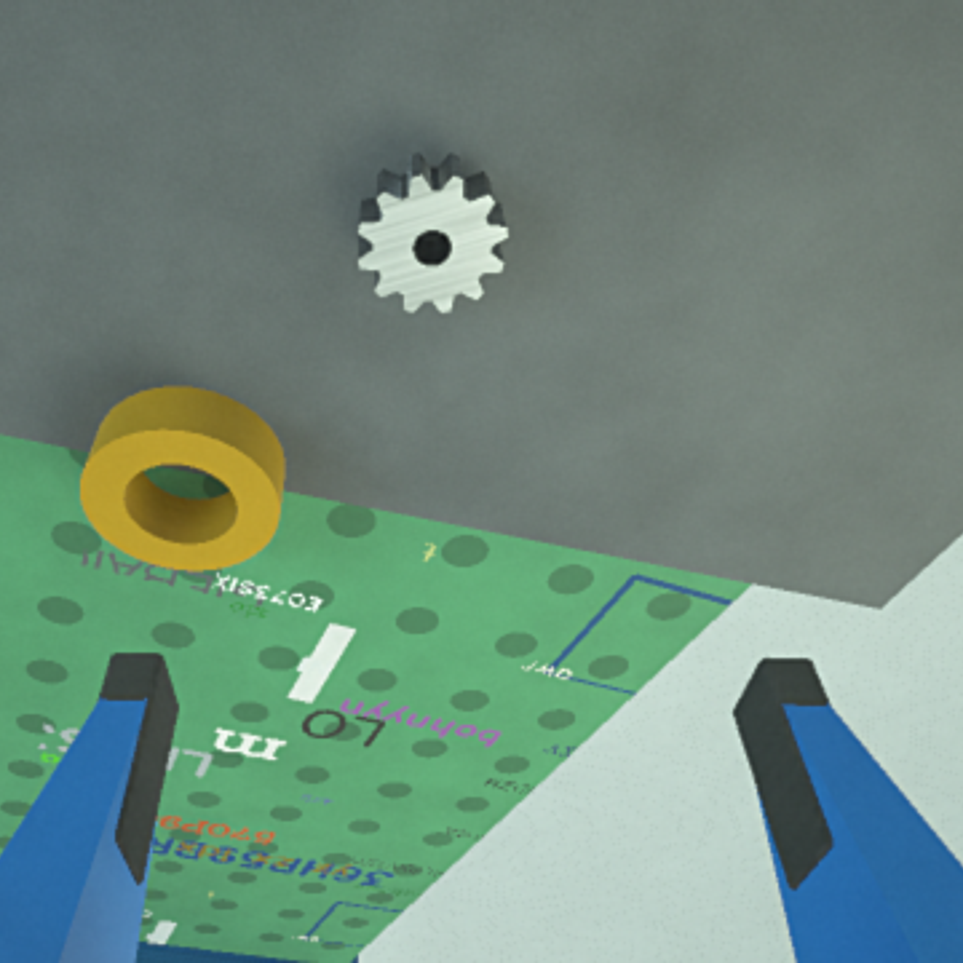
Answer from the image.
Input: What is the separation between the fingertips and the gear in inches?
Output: 4.4 in.
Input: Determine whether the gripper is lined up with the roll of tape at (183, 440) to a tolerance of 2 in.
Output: No.
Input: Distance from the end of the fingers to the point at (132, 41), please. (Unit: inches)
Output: 5.7 in.
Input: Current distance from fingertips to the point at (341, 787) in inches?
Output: 11.7 in.
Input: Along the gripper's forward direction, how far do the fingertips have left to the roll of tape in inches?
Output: 4.0 in.
